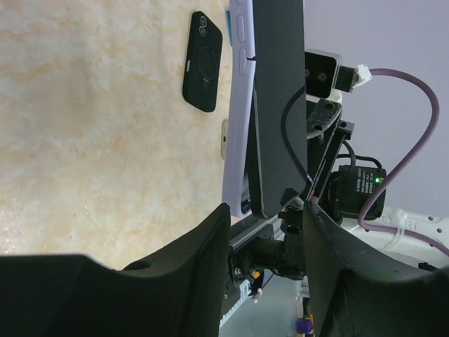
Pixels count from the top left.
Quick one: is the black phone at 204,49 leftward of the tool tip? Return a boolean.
true

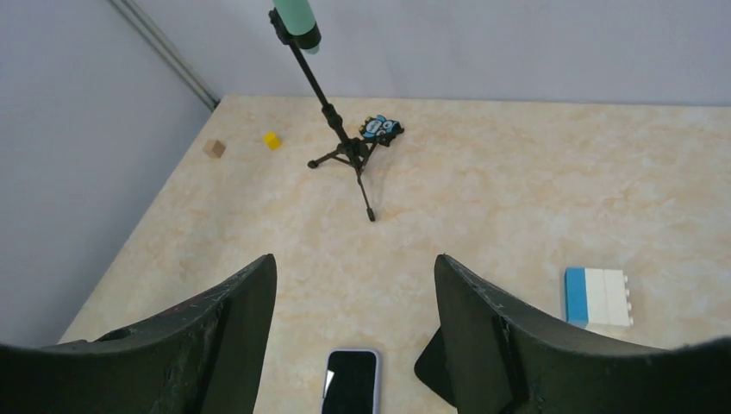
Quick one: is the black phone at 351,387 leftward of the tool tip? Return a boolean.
true

